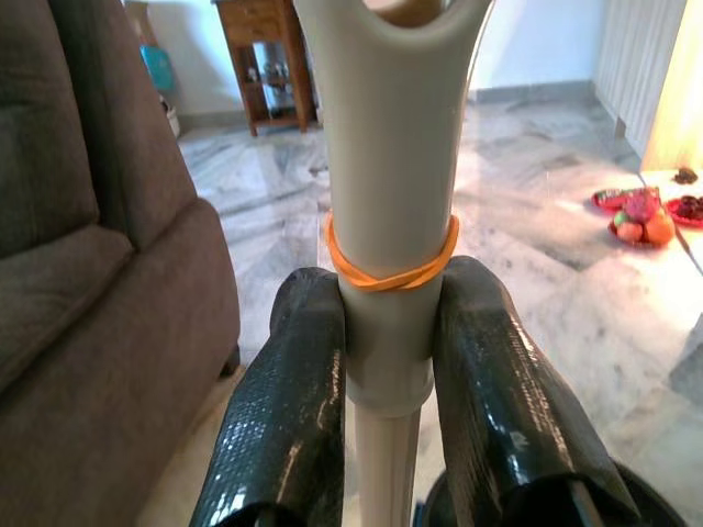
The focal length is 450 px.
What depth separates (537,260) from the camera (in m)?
1.284

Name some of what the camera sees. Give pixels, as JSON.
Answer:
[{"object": "orange rubber band", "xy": [387, 282]}]

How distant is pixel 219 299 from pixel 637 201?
1149mm

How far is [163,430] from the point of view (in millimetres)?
794

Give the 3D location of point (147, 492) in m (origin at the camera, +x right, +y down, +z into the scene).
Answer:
(-0.360, 0.402, 0.781)

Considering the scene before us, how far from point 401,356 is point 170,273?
780mm

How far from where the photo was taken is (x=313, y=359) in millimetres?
68

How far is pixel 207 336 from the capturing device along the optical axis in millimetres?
885

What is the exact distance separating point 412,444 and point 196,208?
2.692 feet

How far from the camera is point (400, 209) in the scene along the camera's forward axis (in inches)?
2.69

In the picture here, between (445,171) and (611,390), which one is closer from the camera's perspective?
(445,171)

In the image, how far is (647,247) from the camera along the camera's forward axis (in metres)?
1.259

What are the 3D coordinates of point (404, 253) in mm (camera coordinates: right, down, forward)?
(8, -2, 72)

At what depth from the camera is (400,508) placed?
0.142 meters

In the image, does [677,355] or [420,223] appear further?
[677,355]

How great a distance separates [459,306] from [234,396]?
4.0 cm

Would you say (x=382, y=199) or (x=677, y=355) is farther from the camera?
(x=677, y=355)

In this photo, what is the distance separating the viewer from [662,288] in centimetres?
112.6
